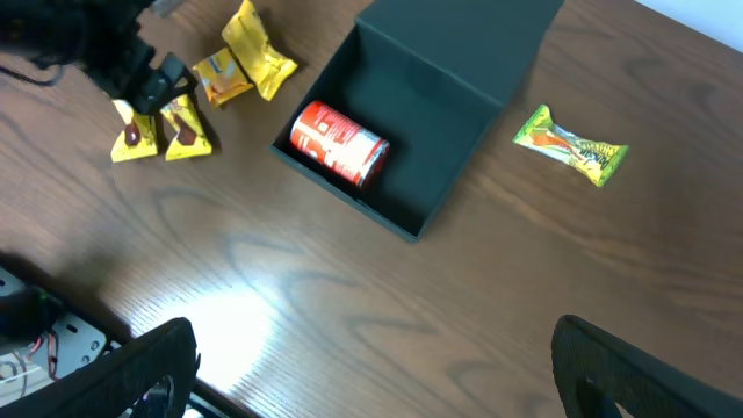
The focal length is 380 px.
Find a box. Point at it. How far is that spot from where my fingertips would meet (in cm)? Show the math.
Where the fingertips would meet: at (367, 345), depth: about 9.5 cm
Box: at (424, 71), depth: about 44.6 cm
Forward = object depth - fingertip depth = 44.6 - 9.5 = 35.1 cm
Right of the fingertips: about 6.7 cm
Down from the fingertips: about -19.6 cm
Total distance = sqrt(forward^2 + right^2 + down^2) = sqrt(35.1^2 + 6.7^2 + (-19.6)^2) = 40.8 cm
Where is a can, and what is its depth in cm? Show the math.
Pixel: (331, 138)
Opposite edges: (325, 165), (352, 121)
Apparent size = sqrt((352 - 325)^2 + (165 - 121)^2) = 52 px
Actual size: about 5.9 cm
Distance = focal length * actual size / apparent size = 380 * 5.9 / 52 = 43.1 cm
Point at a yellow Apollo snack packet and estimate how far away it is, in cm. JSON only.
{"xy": [269, 67], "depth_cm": 48.3}
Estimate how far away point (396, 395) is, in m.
0.458
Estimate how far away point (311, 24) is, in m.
0.524
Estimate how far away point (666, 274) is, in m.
0.472
